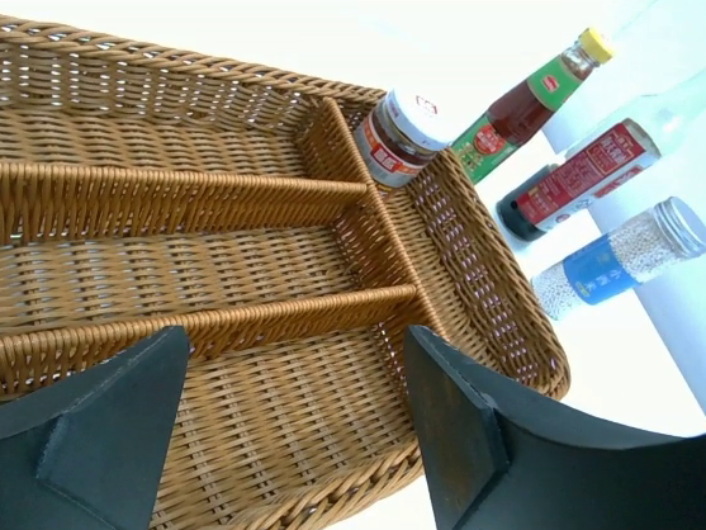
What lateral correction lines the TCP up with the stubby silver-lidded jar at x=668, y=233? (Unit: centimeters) right 31.4 centimeters
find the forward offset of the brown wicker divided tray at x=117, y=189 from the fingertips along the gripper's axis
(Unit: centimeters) 11.5 centimeters
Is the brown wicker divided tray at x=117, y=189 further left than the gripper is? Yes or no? yes
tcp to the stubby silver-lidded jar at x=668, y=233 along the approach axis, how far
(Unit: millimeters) 217 millimeters
